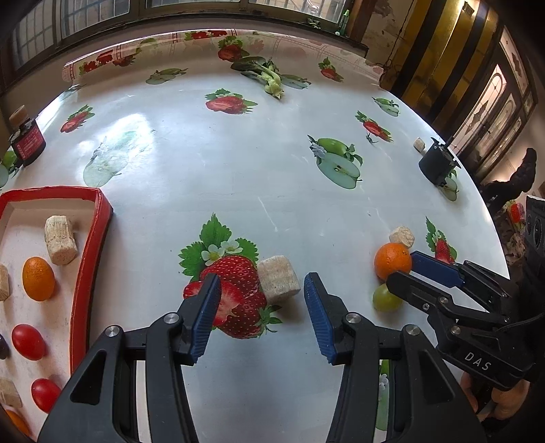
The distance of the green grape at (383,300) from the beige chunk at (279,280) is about 8.9 centimeters.
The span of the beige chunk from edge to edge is 2.4 centimeters.
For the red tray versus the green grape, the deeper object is the green grape.
